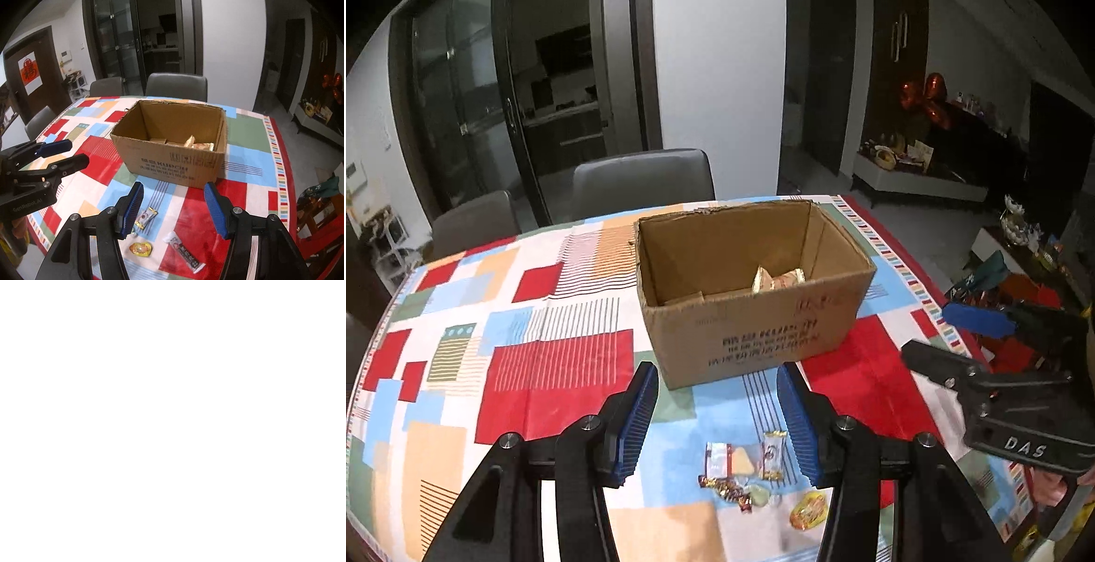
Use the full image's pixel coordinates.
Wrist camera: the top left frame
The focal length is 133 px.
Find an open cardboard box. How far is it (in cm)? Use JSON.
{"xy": [172, 165], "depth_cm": 26.9}
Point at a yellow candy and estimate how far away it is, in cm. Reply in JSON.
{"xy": [141, 248], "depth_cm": 21.3}
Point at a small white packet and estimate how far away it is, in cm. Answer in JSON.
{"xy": [147, 217], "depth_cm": 27.0}
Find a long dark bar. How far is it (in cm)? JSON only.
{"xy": [184, 251], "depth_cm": 21.0}
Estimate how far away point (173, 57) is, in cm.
274.9
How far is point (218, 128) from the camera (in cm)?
33.9
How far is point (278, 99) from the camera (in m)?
2.23
